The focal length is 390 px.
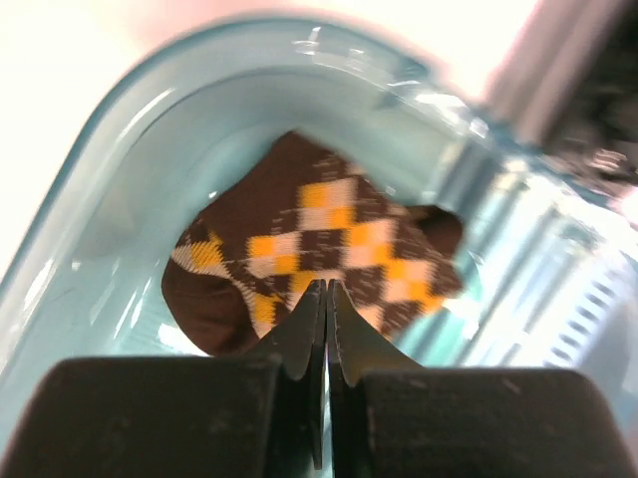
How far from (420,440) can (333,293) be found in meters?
0.097

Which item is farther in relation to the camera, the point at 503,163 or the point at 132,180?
the point at 503,163

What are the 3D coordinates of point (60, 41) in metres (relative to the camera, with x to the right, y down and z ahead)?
(-0.120, -0.090, 0.175)

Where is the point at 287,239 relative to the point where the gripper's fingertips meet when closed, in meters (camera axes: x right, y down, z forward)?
(-0.019, -0.019, 0.046)

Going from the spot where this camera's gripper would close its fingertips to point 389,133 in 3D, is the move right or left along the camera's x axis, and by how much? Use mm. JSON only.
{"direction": "right", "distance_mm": 34}

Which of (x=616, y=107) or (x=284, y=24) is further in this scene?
(x=616, y=107)

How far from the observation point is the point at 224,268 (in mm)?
202

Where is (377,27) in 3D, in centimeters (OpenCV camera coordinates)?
(2.7, -10.8, 19.7)

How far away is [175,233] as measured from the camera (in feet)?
0.670

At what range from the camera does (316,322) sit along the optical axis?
0.100 metres

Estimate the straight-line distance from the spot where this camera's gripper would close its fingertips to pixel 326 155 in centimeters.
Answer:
7.5

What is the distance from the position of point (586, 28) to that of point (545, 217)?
108mm

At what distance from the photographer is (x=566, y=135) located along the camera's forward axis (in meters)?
0.224

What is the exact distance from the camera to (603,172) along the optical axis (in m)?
0.233

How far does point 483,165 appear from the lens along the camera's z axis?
0.226 meters

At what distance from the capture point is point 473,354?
0.258 metres

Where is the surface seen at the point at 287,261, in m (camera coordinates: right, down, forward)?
(-0.018, 0.011, 0.197)

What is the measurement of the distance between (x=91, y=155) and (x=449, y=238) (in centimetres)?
18.6

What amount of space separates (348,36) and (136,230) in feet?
0.483

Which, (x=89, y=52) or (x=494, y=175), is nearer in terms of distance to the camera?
(x=89, y=52)

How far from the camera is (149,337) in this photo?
21.7 cm

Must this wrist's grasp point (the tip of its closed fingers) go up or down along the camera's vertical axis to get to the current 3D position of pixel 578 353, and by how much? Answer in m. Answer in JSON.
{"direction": "down", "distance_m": 0.062}

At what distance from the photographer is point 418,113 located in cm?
21.1

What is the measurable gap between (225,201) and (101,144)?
2.59 inches

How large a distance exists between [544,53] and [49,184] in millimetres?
271
